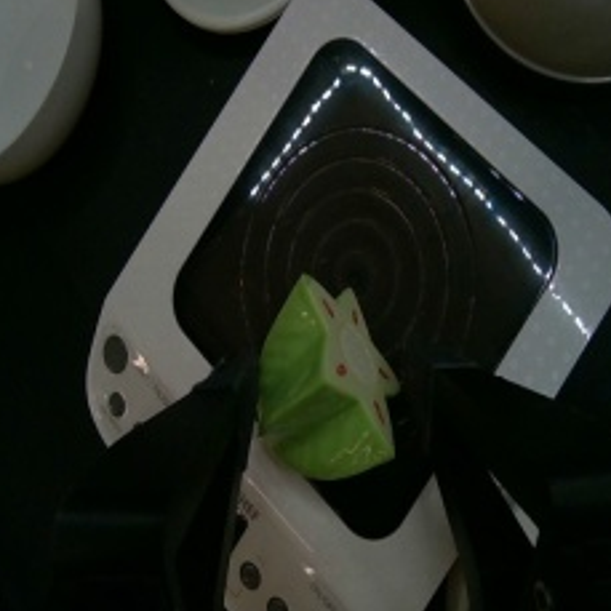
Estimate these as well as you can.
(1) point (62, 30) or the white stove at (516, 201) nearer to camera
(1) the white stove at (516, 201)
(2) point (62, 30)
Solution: 1
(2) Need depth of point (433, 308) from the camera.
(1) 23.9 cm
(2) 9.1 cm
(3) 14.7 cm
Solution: 3
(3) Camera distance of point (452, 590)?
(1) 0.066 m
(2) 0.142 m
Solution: 2
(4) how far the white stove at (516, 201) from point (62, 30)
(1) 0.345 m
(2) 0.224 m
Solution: 2
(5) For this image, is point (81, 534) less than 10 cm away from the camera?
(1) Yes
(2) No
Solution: 1
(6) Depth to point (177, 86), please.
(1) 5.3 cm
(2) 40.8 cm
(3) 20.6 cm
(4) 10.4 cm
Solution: 3
